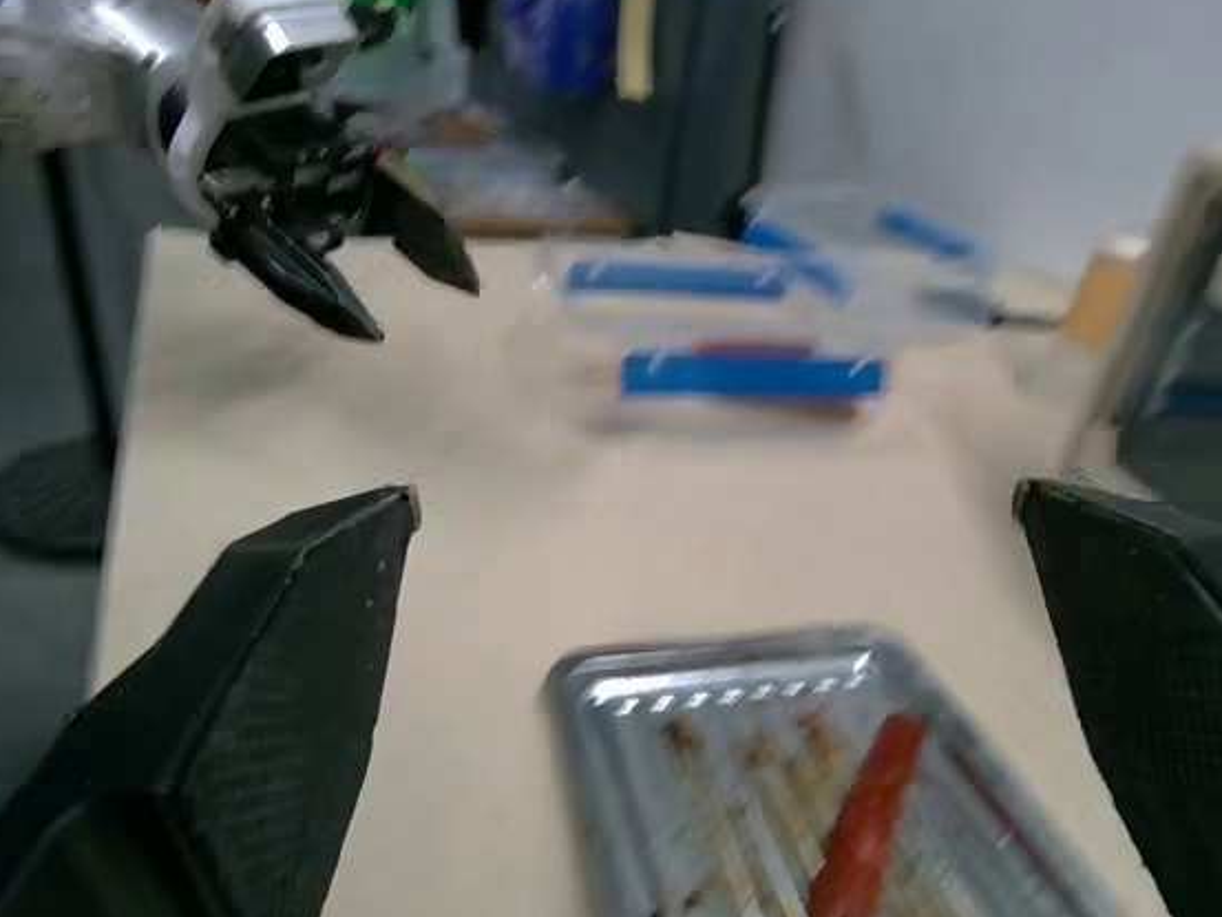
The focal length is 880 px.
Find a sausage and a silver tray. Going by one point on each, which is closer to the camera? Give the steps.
Sausage: pixel (847, 891), depth ≈ 22.3 cm
Silver tray: pixel (714, 754), depth ≈ 26.4 cm
Depths: 22.3 < 26.4
Answer: sausage
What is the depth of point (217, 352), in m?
0.459
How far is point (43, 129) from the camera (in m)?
0.369
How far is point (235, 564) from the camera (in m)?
0.073
